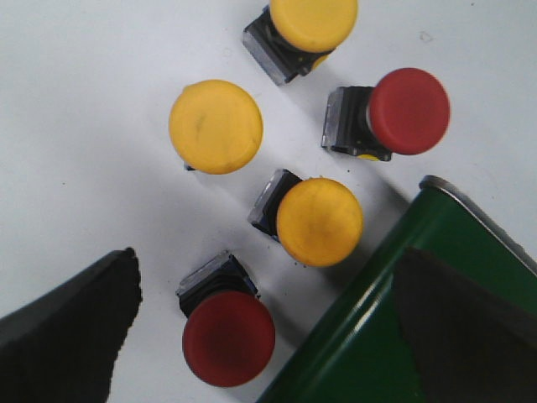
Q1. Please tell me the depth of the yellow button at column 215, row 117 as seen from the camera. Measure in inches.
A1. The distance between the lens and the yellow button at column 215, row 117 is 6.5 inches.

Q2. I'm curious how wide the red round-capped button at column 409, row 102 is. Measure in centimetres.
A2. To grasp the red round-capped button at column 409, row 102, the gripper must open about 3.7 centimetres.

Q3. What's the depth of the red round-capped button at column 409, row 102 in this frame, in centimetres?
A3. The camera is separated from the red round-capped button at column 409, row 102 by 18.1 centimetres.

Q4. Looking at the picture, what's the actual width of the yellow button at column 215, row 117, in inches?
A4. Width-wise, the yellow button at column 215, row 117 comes in at 1.5 inches.

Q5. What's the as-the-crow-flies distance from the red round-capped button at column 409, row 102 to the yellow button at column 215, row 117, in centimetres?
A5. From the red round-capped button at column 409, row 102 to the yellow button at column 215, row 117 it is 8.5 centimetres.

